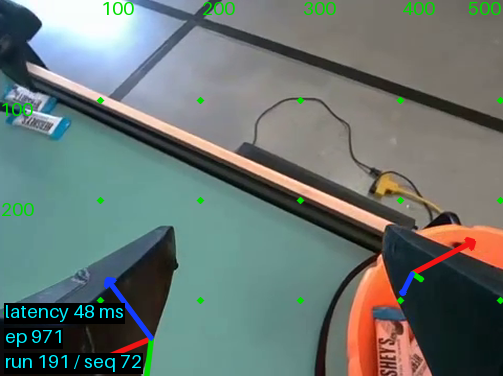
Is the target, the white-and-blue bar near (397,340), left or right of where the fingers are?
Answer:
right
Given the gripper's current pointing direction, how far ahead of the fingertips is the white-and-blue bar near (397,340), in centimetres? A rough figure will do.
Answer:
15
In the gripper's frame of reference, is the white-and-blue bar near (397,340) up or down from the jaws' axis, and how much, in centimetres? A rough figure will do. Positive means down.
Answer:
19
